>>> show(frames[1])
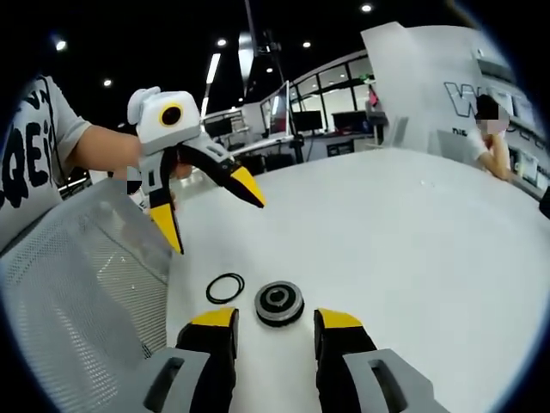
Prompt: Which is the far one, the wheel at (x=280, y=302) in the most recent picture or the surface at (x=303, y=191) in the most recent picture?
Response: the surface at (x=303, y=191) in the most recent picture

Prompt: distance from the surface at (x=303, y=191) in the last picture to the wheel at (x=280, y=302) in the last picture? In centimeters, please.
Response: ~30.2cm

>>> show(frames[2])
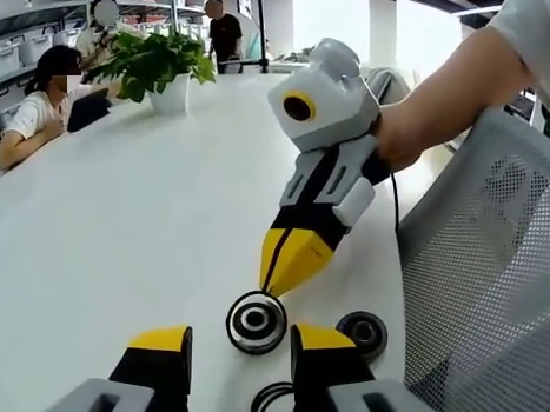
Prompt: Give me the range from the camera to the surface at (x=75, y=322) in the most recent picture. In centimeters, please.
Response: ~15.7cm

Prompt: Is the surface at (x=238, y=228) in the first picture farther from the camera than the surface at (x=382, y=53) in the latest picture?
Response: nope

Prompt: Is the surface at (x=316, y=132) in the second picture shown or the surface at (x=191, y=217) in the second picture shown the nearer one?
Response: the surface at (x=316, y=132) in the second picture shown

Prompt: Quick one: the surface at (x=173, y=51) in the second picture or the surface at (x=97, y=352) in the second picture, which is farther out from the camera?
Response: the surface at (x=173, y=51) in the second picture

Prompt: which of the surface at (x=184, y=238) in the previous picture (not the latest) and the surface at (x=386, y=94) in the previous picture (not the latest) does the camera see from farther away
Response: the surface at (x=386, y=94) in the previous picture (not the latest)

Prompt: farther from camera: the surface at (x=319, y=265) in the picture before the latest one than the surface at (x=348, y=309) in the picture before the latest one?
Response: yep

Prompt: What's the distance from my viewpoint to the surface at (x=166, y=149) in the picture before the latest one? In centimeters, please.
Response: ~17.6cm

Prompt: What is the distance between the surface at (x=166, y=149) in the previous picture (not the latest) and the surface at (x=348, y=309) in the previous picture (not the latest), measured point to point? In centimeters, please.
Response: ~25.8cm

